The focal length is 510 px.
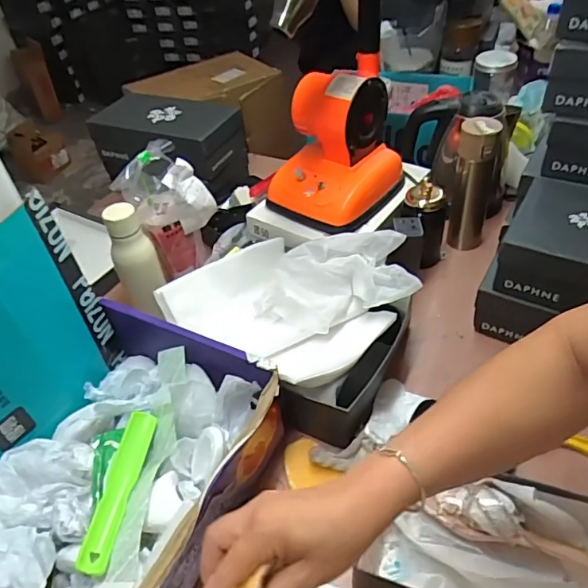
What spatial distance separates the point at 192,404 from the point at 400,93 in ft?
3.31

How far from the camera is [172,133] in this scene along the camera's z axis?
1.03m

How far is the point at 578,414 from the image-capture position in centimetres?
38.1

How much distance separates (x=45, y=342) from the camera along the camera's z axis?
0.64 m

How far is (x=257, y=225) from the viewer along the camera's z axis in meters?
0.90

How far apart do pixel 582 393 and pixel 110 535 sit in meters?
0.50

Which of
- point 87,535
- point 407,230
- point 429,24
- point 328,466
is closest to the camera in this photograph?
point 87,535

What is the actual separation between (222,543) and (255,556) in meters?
0.03

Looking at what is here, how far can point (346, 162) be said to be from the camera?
0.88 meters

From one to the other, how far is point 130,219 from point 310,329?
0.30 meters

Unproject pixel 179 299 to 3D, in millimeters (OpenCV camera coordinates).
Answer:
(-171, 9, 757)

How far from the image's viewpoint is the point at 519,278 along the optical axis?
27.95 inches

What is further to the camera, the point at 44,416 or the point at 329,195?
the point at 329,195

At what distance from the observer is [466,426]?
1.250 feet

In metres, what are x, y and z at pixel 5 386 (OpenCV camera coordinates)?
(-0.340, 0.109, 0.598)

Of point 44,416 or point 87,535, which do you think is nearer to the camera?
point 87,535

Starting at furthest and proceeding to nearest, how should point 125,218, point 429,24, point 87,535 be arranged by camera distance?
point 429,24, point 125,218, point 87,535

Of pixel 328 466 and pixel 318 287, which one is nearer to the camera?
pixel 328 466

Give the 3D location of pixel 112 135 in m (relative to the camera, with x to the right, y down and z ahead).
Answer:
(-0.380, -0.331, 1.061)

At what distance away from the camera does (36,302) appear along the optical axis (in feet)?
1.99

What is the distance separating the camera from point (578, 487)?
0.64 meters

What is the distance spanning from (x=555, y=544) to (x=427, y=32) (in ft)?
3.67

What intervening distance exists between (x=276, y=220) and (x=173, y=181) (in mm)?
189
